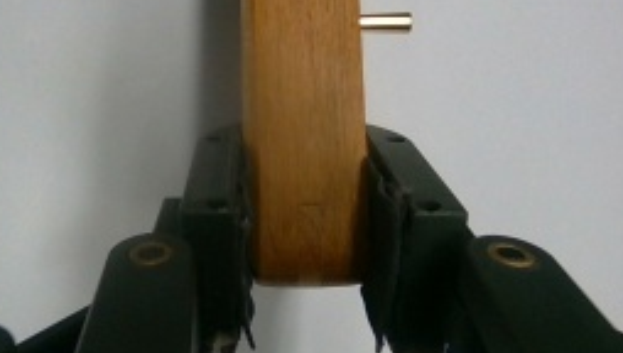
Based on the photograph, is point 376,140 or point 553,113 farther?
point 553,113

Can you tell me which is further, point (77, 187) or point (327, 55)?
point (77, 187)

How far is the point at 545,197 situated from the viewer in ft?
1.055

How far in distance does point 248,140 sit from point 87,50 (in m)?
0.099

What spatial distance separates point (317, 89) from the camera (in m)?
0.107

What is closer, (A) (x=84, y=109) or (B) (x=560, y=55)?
(A) (x=84, y=109)

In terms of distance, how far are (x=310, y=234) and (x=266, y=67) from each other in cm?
3.3

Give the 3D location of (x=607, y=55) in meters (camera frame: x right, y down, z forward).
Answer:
(0.199, -0.083, 0.382)

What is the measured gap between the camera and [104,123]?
0.576ft

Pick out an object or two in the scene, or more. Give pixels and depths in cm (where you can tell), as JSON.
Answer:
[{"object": "block", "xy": [302, 60], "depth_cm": 10.7}, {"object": "pin", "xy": [383, 20]}]

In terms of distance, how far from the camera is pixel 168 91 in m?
0.190

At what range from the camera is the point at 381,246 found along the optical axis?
0.091 meters

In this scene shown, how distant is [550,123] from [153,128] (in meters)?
0.246

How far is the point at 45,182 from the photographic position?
16.3 centimetres

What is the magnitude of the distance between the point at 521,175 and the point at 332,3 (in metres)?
0.231

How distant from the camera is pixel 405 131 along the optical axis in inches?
10.28

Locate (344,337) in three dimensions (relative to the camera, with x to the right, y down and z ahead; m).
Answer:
(0.013, 0.066, 0.228)

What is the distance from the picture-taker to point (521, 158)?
0.312m
